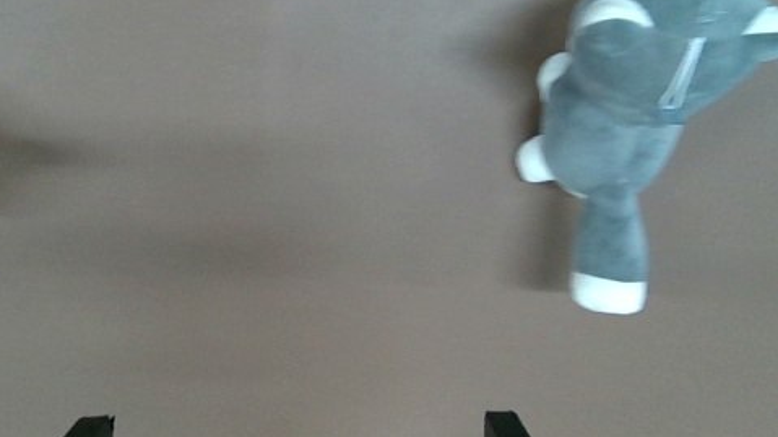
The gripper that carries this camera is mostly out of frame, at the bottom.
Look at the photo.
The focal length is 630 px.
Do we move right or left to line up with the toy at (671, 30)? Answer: Right
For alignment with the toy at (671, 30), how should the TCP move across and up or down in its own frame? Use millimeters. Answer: Right: 217mm, up: 136mm
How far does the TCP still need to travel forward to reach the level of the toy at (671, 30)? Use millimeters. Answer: 237mm
